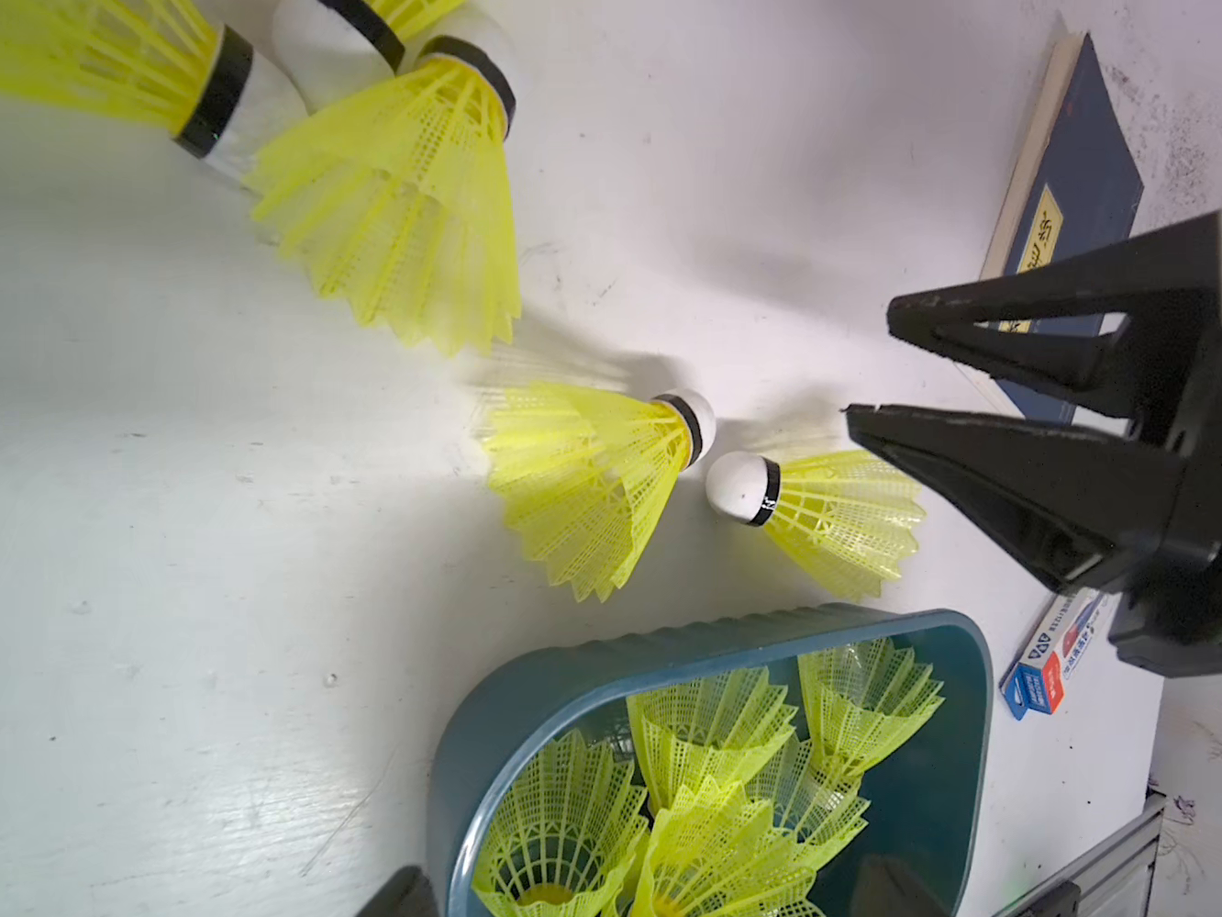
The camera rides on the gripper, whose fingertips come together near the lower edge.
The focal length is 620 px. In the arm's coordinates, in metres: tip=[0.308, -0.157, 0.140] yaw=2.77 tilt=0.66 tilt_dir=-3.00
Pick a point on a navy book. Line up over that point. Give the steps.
Navy book: at (1071, 191)
Going straight down, the gripper lands at: (434, 654)
Offset right in the picture ≈ 0.363 m
Offset up in the picture ≈ 0.194 m
Picture right, in the arm's axes = (cos(yaw), sin(yaw)) = (cos(2.77), sin(2.77)) = (-0.932, 0.363)
Picture up, in the arm's axes = (-sin(yaw), cos(yaw)) = (-0.363, -0.932)
Move = offset right × picture right + offset up × picture up = 0.363 × (-0.932, 0.363) + 0.194 × (-0.363, -0.932) = (-0.409, -0.049) m
New position = tip + move = (0.308, -0.157) + (-0.409, -0.049) = (-0.101, -0.206) m
Distance to move = √((-0.409)² + (-0.049)²) = 0.412 m
Already lined up (within 0.02 m)? 0.412 ≥ 0.02, so no
